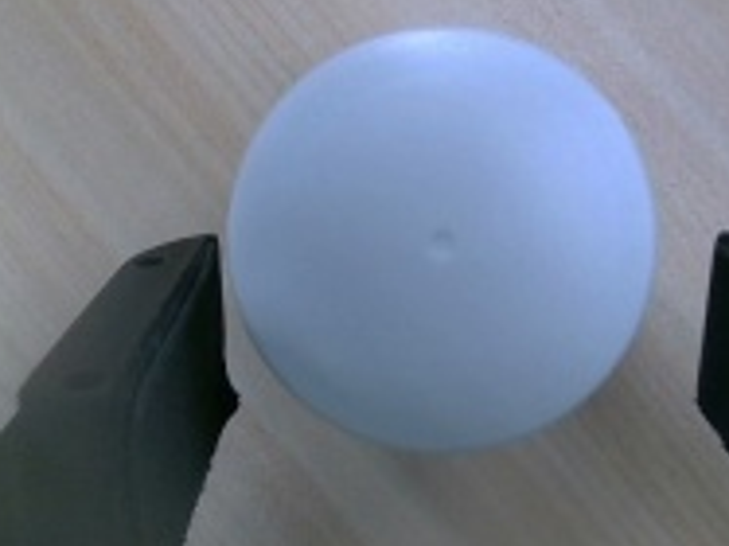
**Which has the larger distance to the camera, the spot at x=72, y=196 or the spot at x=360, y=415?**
spot at x=72, y=196

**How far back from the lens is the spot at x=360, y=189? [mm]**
80

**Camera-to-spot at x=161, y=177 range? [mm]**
137

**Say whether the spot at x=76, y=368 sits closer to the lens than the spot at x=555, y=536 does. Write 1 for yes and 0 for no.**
1

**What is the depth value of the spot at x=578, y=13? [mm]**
131

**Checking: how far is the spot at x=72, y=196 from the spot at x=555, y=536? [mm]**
97

